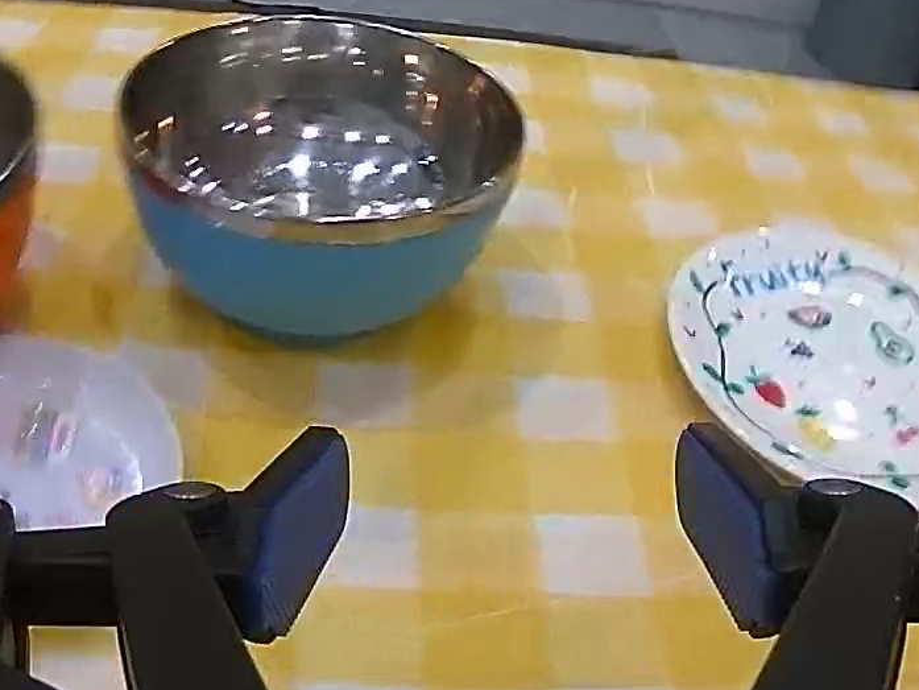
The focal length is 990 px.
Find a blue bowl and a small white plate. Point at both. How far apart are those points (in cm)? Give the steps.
Blue bowl: pixel (322, 177), depth ~ 30.9 cm
Small white plate: pixel (12, 441), depth ~ 23.8 cm
Difference in the image plane ~ 10.5 cm
Depth difference = 30.9 - 23.8 = 7.1 cm
Total distance = sqrt(difference in the image plane**2 + depth difference**2) = sqrt(10.5**2 + 7.1**2) = 12.7 cm
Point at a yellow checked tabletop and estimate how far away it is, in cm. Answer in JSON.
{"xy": [586, 520], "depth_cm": 26.1}
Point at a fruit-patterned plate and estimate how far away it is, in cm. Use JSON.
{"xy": [849, 368], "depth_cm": 32.5}
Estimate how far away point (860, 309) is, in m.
0.356
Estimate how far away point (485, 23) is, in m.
1.492
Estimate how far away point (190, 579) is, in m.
0.080
